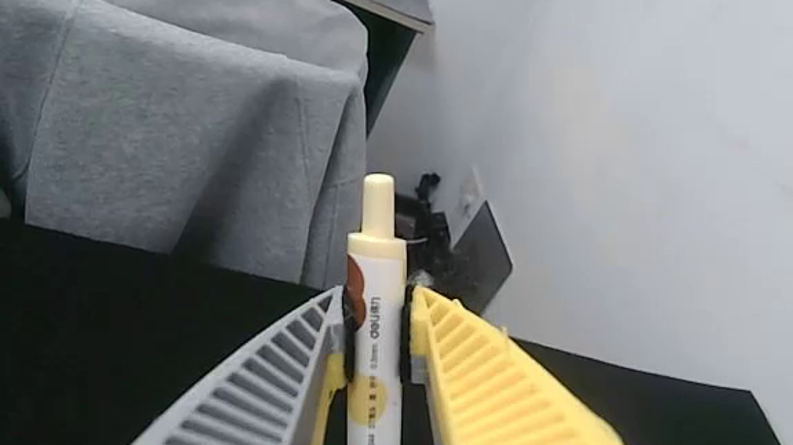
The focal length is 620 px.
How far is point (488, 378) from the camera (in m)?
0.104
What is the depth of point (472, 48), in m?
2.016
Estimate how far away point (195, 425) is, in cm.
8.9
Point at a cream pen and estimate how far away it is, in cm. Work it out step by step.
Pixel: (377, 336)
Edge pixels: (355, 352), (401, 352)
Apparent span = 401 - 355 = 46 px
Real span ~ 1.0 cm
Distance = focal length * real span / apparent span = 620 * 1.0 / 46 = 13.5 cm
